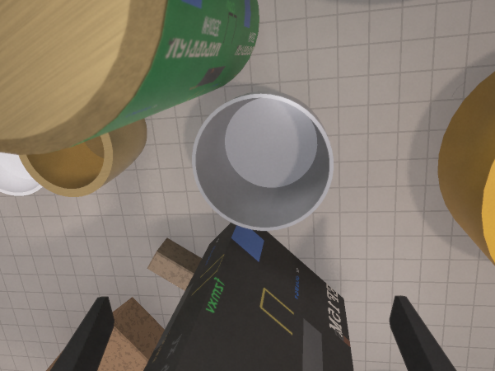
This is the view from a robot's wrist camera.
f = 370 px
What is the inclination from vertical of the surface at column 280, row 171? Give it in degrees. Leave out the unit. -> 90
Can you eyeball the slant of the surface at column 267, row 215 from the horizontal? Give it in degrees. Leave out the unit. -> 87
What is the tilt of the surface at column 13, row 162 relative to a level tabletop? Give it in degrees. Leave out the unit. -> 0
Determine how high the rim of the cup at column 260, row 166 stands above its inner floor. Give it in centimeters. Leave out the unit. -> 3.7
